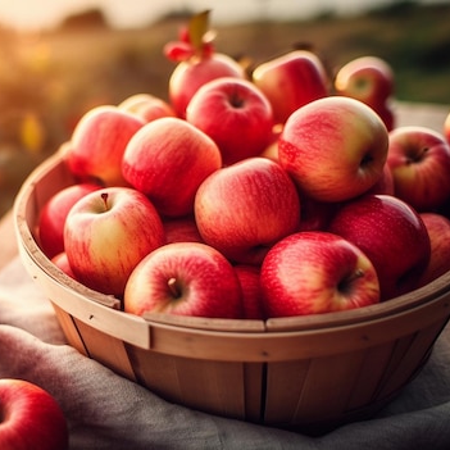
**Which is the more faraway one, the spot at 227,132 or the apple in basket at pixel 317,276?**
the spot at 227,132

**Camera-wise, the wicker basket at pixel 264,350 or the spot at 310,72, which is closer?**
the wicker basket at pixel 264,350

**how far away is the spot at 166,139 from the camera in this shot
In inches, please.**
23.2 in

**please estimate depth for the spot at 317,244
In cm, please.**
50.7 cm

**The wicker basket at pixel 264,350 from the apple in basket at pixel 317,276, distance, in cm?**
6.4 cm

